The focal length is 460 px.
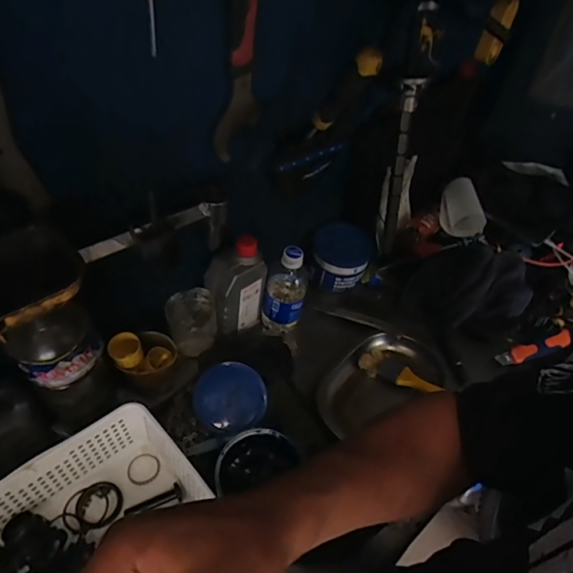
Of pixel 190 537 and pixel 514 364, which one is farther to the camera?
pixel 514 364

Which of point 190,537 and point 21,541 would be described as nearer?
point 190,537

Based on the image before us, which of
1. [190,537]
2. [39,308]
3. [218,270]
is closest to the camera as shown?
[190,537]

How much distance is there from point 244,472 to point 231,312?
218mm

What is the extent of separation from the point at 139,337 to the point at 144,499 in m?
0.20

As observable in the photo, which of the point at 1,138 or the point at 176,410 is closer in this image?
the point at 1,138

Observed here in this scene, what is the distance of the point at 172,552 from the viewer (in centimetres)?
20.8

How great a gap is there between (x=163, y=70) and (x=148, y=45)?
3.5 cm

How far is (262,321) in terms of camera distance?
2.471ft

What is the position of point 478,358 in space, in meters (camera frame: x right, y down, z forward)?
(0.303, 0.114, 0.718)

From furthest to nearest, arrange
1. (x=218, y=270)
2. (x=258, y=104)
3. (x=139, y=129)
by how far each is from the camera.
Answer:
(x=218, y=270) > (x=258, y=104) > (x=139, y=129)

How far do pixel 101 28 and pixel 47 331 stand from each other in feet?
0.91

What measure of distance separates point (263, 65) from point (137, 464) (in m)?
0.58

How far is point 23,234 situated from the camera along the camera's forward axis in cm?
40.9

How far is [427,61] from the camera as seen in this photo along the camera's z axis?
0.74 m

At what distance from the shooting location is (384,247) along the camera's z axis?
2.639 ft

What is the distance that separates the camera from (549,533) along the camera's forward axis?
0.25 metres

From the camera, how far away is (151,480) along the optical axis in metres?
0.55

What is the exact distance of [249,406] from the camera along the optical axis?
2.029 feet

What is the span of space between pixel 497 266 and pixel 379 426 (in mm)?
509

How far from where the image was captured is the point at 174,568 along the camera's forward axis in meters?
0.20

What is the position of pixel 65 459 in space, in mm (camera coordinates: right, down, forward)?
(-247, 193, 509)

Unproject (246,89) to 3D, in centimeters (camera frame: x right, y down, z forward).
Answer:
(-4.4, -22.1, 51.1)
